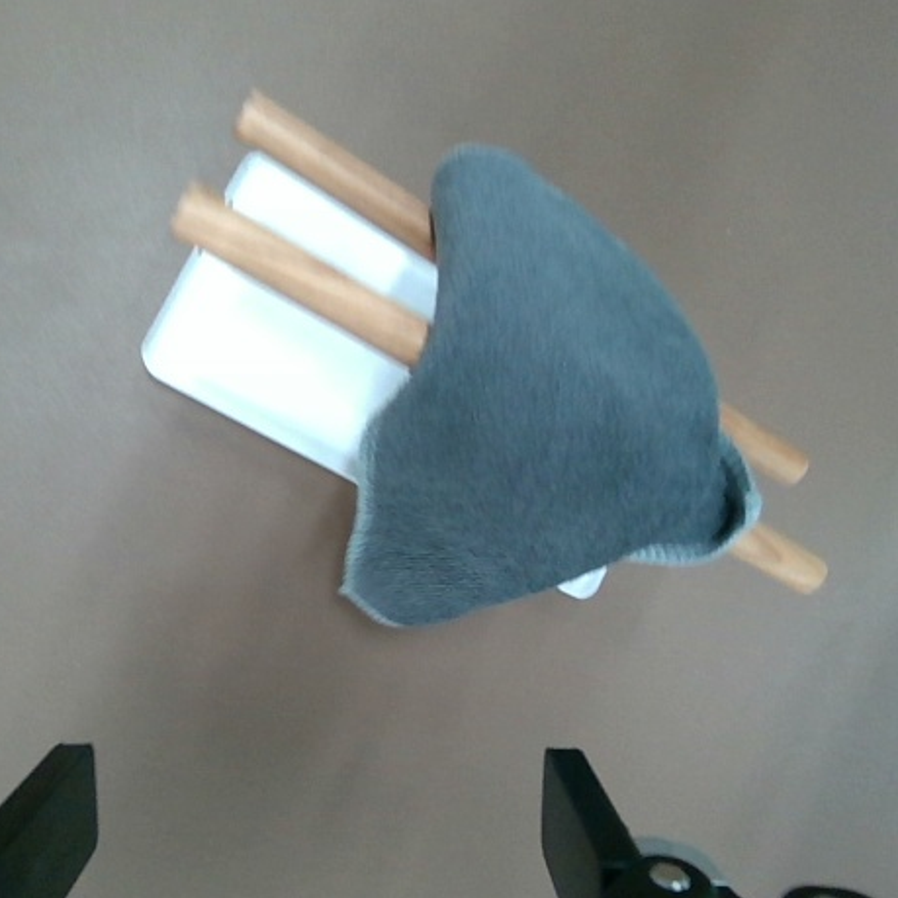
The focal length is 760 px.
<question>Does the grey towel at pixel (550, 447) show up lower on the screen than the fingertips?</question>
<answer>no</answer>
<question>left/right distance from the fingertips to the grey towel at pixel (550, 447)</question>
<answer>2.5in to the right</answer>
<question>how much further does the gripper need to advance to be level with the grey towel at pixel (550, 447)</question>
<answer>2.7in</answer>
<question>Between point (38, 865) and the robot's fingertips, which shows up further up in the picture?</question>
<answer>the robot's fingertips</answer>
